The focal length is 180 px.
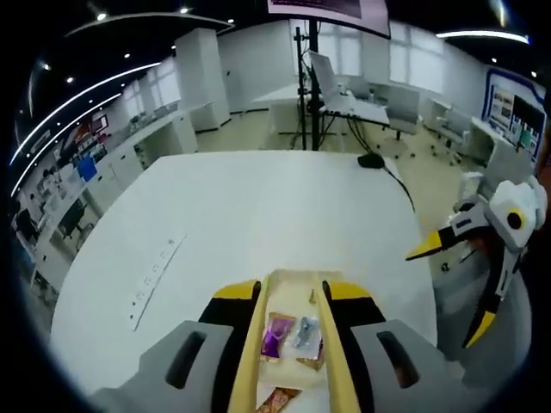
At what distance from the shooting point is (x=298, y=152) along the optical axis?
0.671m

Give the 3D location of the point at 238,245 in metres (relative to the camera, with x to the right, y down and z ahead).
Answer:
(-0.108, 0.090, 0.377)

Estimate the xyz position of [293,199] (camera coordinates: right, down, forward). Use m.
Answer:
(0.011, -0.012, 0.476)

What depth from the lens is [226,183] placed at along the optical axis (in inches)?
22.14

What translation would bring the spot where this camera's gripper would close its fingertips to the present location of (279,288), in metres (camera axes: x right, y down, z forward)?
(-0.014, 0.097, 0.167)

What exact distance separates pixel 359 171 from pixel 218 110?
416.1 centimetres

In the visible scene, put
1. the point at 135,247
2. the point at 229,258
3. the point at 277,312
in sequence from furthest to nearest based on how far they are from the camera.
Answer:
the point at 135,247 → the point at 229,258 → the point at 277,312

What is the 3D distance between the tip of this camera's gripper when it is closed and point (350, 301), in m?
0.059

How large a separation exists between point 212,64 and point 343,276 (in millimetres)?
4578

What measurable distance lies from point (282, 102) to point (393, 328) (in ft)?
6.808

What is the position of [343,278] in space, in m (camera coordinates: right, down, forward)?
(0.092, 0.123, 0.275)

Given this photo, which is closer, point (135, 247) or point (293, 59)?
point (135, 247)

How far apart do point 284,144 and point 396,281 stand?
245.3 cm

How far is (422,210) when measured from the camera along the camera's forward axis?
4.484 ft

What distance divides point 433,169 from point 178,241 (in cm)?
270.1

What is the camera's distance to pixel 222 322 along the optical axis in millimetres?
63

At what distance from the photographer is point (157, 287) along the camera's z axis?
0.295 m

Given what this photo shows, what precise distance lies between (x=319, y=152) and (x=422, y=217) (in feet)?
4.270

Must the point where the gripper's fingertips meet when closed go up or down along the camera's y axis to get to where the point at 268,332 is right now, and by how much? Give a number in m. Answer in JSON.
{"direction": "down", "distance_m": 0.138}

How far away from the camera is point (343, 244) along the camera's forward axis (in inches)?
13.95

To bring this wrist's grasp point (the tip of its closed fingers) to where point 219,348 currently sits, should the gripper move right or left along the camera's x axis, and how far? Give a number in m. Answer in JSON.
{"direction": "left", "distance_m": 0.022}

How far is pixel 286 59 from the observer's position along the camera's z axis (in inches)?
125.86

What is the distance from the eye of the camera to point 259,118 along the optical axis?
385.4 cm

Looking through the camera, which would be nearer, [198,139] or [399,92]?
[399,92]

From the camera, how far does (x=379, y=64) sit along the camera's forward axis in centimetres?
284.2

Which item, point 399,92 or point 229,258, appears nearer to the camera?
point 229,258

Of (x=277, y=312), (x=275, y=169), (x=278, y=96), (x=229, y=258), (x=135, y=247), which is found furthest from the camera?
(x=278, y=96)
